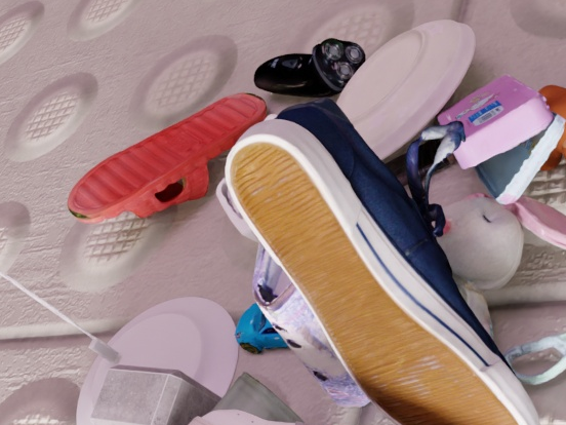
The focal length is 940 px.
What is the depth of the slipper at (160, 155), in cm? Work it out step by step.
Edges: (71, 214), (267, 113)
True size parallel to the image plane ~ 24.5 cm
Apparent size = sqrt((267 - 71)**2 + (214 - 113)**2) = 220 px
Distance = focal length * true size / apparent size = 940 * 24.5 / 220 = 104.7 cm
